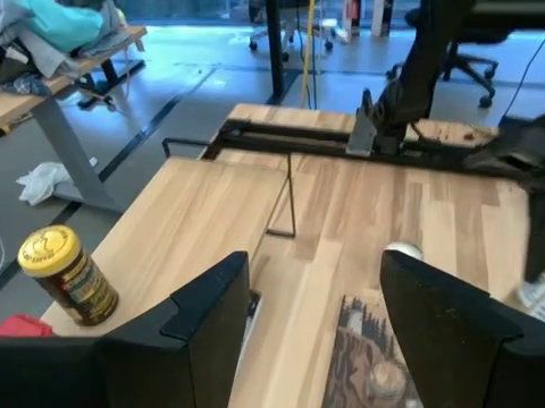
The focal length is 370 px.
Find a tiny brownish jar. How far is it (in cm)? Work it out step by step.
Pixel: (55, 261)
Edge pixels: (51, 294), (88, 256)
Apparent size = √((88 - 51)² + (294 - 256)²) = 53 px
True size ≈ 4.5 cm
Depth = focal length · true size / apparent size = 370 · 4.5 / 53 = 31.4 cm
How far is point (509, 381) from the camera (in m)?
0.053
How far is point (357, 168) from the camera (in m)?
0.755
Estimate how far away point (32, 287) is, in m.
1.439
